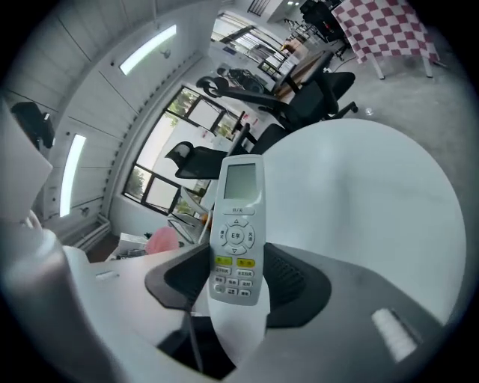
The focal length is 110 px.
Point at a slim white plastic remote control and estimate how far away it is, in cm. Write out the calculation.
Location: (238, 230)
Opposite edges: (211, 227), (265, 231)
Size in pixels = sqrt((265 - 211)**2 + (231 - 227)**2) = 54 px
Real size ~ 4.6 cm
Distance = focal length * real size / size in pixels = 110 * 4.6 / 54 = 9.4 cm
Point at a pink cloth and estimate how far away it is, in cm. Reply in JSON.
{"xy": [163, 239], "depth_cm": 12.5}
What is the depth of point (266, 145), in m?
0.83
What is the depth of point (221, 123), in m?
3.02
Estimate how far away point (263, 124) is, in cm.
253.3
